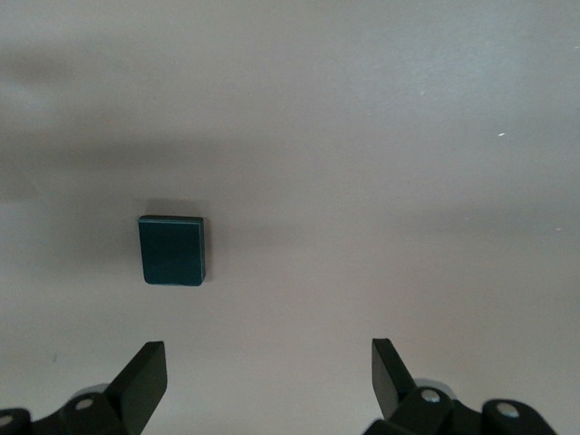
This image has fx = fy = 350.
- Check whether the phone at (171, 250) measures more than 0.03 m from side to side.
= yes
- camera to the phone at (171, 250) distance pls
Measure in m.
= 0.402
